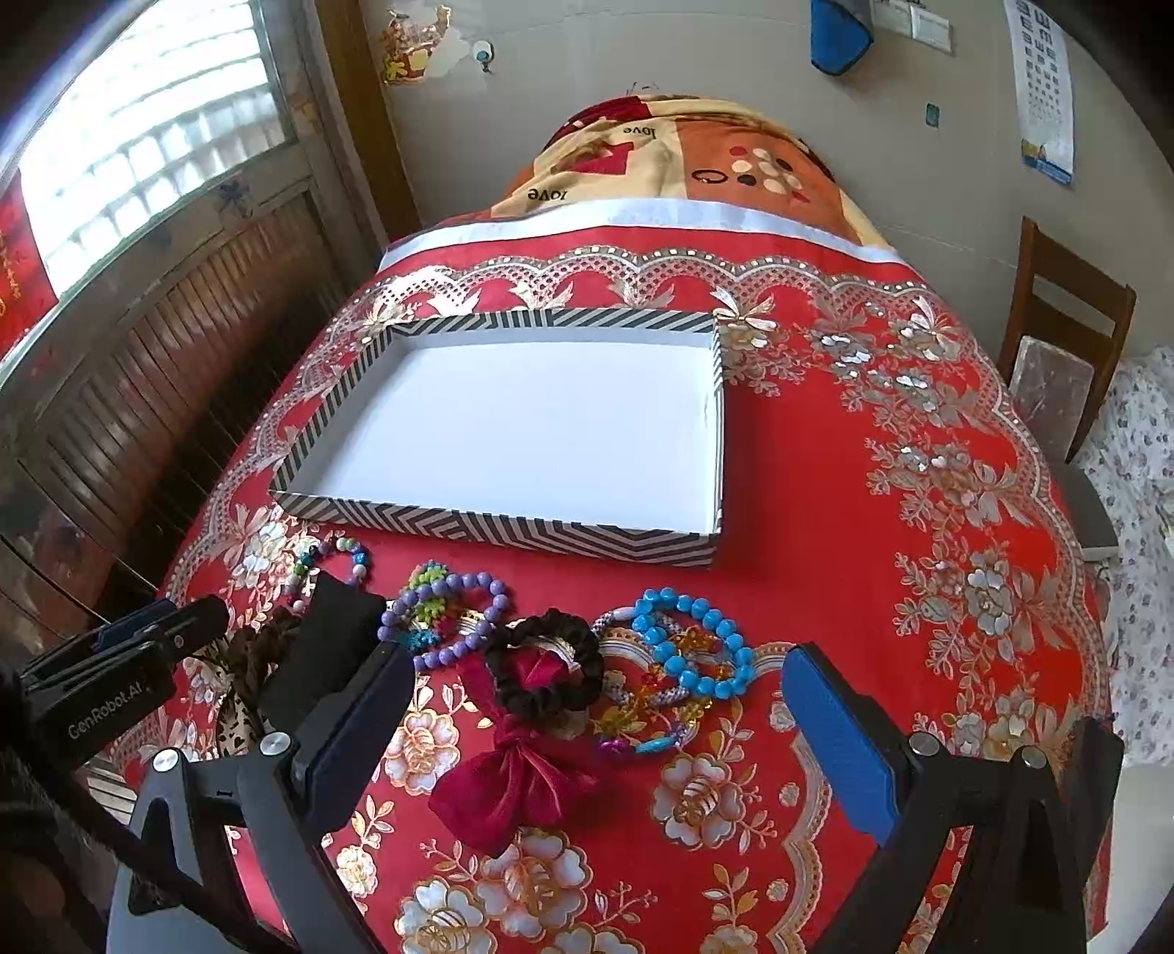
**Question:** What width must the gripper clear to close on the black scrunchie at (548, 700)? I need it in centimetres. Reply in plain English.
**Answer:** About 5.4 centimetres.

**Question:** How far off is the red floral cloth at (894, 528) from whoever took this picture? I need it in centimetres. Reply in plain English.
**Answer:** Approximately 25.4 centimetres.

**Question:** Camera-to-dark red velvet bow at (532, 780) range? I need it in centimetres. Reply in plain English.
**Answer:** The depth is 18.1 centimetres.

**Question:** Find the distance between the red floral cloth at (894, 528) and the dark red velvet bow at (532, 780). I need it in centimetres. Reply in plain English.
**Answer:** Roughly 26.6 centimetres in a straight line.

